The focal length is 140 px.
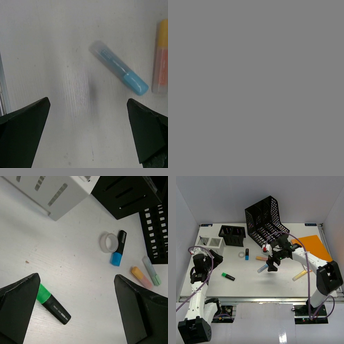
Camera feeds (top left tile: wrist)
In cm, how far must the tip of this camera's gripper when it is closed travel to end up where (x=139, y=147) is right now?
6.7

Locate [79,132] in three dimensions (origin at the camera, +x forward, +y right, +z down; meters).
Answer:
(0.261, -0.008, 0.092)

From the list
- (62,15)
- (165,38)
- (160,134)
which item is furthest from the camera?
(62,15)

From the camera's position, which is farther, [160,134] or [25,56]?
[25,56]

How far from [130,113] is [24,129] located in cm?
9.7

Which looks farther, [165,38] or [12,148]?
[165,38]

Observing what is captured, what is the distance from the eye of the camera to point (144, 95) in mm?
230

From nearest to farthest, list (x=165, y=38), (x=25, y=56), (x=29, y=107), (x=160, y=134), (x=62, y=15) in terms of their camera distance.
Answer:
1. (x=160, y=134)
2. (x=29, y=107)
3. (x=165, y=38)
4. (x=62, y=15)
5. (x=25, y=56)

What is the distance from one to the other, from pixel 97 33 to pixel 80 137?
0.19 meters

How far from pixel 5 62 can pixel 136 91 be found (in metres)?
0.26

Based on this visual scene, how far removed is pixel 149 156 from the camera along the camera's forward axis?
0.09 meters

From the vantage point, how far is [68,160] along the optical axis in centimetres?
27.0

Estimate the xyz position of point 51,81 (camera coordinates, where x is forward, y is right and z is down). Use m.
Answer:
(0.265, -0.061, -0.006)

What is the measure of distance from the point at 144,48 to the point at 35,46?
0.650ft

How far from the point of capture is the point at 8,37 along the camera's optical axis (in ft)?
0.91

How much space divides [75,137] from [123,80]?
0.14 m

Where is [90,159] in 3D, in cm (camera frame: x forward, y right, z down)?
(26.0, 1.2, 14.5)

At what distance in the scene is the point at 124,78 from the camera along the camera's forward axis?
22.0 cm

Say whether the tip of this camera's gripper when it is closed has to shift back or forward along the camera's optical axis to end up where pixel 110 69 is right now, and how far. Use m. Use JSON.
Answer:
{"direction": "forward", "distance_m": 0.088}

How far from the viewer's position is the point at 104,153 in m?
0.25

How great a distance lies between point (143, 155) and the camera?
10.0 centimetres

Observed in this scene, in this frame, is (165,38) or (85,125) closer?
(165,38)

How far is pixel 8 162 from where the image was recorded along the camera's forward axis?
8.4 cm

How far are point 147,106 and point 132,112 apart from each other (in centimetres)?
11.9

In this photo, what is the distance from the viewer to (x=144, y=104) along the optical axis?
0.23 metres

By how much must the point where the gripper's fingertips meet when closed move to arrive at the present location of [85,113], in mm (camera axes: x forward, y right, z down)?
(106, -2, 37)

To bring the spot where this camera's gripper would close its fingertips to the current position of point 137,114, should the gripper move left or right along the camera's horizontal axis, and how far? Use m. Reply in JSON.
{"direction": "right", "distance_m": 0.041}
